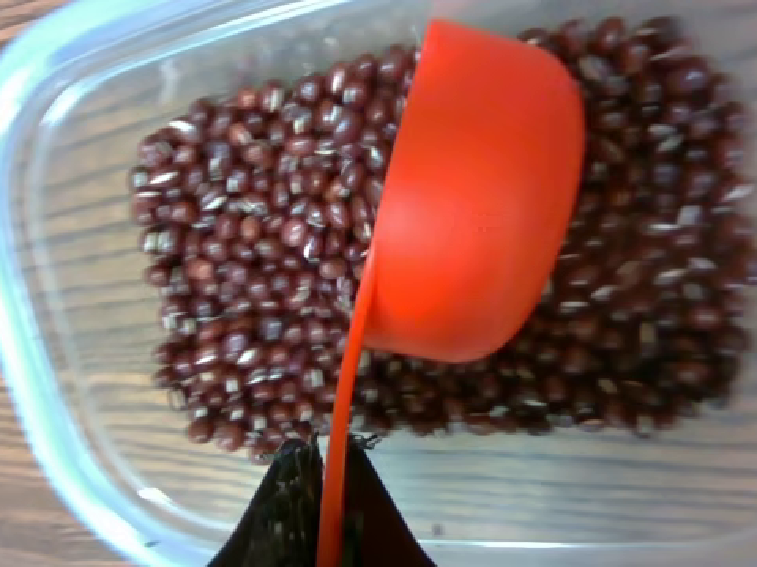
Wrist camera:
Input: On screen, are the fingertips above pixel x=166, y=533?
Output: yes
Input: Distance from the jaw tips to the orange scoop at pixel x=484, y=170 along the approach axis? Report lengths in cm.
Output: 1.7 centimetres
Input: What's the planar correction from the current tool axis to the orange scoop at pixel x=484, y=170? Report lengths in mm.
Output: 26 millimetres right, then 52 millimetres up
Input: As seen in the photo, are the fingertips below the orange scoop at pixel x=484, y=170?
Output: yes
